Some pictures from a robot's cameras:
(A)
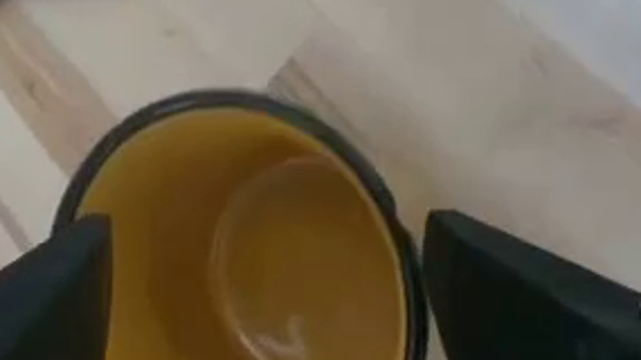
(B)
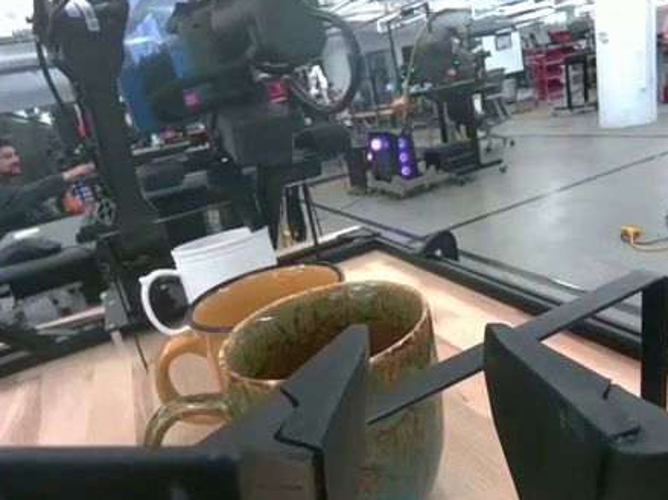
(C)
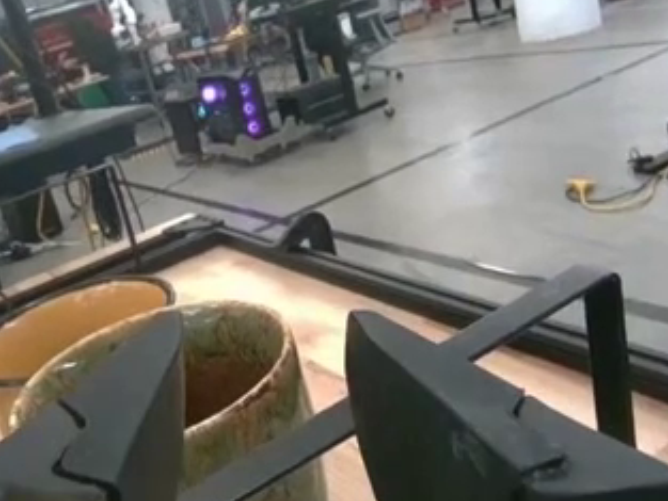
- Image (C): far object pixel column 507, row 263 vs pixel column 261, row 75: pixel column 261, row 75
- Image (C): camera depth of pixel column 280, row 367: 22.7 cm
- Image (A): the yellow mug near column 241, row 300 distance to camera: 28.6 cm
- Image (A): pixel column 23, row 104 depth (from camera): 34.4 cm
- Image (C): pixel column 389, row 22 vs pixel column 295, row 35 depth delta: 95.4 cm
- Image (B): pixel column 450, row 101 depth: 495.2 cm
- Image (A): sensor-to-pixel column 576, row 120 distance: 26.6 cm
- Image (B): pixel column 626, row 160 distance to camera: 442.8 cm
